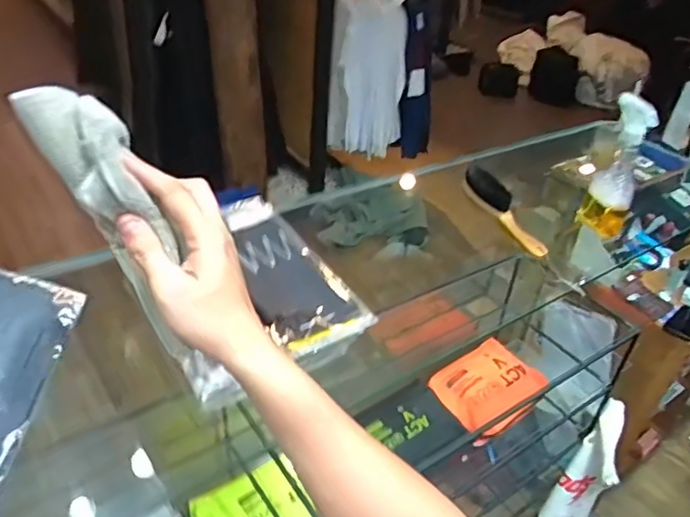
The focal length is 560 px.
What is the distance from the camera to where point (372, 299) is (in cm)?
236.6

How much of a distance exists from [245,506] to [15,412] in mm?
670

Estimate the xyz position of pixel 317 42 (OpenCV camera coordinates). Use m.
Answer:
(-0.127, -1.016, 2.710)

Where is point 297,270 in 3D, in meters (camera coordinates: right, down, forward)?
(-0.058, 0.015, 0.705)

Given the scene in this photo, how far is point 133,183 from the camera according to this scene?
0.39m

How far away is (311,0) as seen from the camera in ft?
8.41

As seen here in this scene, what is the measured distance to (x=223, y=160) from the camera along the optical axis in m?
2.77

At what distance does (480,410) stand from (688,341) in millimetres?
531

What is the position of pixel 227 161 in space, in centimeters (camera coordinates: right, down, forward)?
(-56.1, -46.2, 276.5)

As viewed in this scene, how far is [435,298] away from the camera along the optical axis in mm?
1690

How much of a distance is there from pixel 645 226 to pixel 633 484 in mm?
830

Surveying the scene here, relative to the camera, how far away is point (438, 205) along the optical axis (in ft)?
9.56

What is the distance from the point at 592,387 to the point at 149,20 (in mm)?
2272

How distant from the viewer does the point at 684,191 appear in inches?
64.33

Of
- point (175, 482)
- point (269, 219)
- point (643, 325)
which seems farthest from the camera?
point (643, 325)

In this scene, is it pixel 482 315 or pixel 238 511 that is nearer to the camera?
pixel 238 511

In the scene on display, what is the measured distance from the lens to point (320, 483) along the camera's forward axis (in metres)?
0.42

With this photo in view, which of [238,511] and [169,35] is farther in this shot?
[169,35]

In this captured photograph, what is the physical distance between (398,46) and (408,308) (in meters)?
1.49

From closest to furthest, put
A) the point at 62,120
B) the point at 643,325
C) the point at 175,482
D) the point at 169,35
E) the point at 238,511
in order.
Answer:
the point at 62,120 < the point at 238,511 < the point at 175,482 < the point at 643,325 < the point at 169,35

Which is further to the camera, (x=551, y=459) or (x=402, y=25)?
(x=402, y=25)

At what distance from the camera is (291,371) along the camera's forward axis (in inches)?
16.29

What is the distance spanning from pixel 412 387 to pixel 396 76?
1.88 metres
